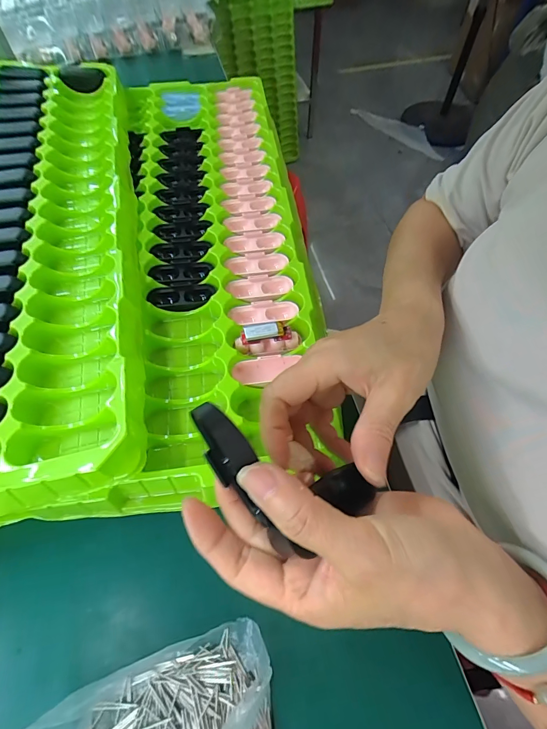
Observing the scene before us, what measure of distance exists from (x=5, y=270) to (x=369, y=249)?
4.495 feet

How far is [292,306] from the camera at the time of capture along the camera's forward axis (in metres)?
0.34

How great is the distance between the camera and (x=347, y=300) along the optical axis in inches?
53.38

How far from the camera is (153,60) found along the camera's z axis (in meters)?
0.62

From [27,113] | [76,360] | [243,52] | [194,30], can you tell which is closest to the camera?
[76,360]

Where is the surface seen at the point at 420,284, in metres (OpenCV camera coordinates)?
(0.103, -0.056, 0.254)

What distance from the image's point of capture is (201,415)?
155mm

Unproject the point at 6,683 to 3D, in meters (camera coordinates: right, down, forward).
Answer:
(-0.158, 0.190, 0.215)

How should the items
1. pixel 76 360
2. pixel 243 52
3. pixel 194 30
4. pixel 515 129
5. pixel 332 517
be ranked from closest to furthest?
pixel 332 517, pixel 515 129, pixel 76 360, pixel 194 30, pixel 243 52

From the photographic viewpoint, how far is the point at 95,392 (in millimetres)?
284

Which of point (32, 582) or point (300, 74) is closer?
point (32, 582)

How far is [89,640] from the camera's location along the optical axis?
227mm

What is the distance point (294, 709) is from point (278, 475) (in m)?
0.17

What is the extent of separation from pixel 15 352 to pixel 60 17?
611mm

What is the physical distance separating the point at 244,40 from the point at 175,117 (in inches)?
45.32

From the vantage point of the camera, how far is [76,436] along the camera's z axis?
0.26 metres

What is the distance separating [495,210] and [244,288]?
0.713 ft

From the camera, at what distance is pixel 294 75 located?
1.44 meters

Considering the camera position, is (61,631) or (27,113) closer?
(61,631)

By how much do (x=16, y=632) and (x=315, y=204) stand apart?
1.57 metres

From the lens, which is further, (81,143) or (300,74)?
(300,74)

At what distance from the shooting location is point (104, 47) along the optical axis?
0.61 m

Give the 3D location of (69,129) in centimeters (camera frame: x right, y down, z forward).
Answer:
(-25.4, -29.2, 45.0)
